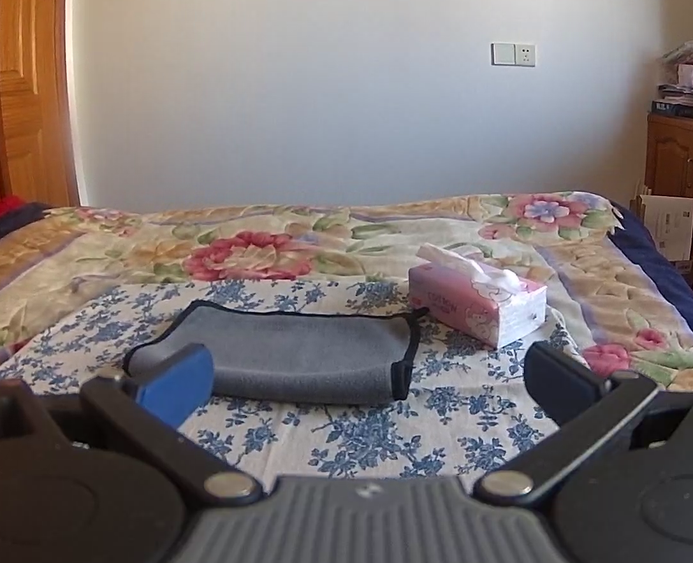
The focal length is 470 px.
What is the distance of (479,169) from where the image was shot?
1.722 m

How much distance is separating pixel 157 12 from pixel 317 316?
1.721m

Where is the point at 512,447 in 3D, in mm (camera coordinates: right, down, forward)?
(132, 138, 351)

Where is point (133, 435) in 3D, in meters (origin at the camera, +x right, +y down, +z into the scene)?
(-0.035, 0.026, 0.070)

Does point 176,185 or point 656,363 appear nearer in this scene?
point 656,363

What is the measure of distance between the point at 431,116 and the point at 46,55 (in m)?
1.677

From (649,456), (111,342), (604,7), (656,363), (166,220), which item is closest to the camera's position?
(649,456)

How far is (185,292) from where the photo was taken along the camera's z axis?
27.32 inches

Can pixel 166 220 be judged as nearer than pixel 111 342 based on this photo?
No

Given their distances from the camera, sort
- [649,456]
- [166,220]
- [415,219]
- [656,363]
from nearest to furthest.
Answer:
[649,456]
[656,363]
[415,219]
[166,220]

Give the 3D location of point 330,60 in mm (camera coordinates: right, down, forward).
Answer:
(-67, -826, 1638)

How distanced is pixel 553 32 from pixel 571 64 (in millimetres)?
142

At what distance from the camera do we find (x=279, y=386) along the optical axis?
1.413 ft

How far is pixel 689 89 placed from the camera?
124.2 centimetres

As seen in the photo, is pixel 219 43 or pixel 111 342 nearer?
pixel 111 342

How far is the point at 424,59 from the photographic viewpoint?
5.219 feet

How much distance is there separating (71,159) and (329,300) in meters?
1.817

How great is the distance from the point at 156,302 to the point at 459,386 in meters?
0.455

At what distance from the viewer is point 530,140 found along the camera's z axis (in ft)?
5.402

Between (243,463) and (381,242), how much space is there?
62.9 cm

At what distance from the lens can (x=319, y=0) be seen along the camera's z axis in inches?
60.91

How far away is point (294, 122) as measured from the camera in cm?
174.8

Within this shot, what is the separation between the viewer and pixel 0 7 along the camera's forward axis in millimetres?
1235
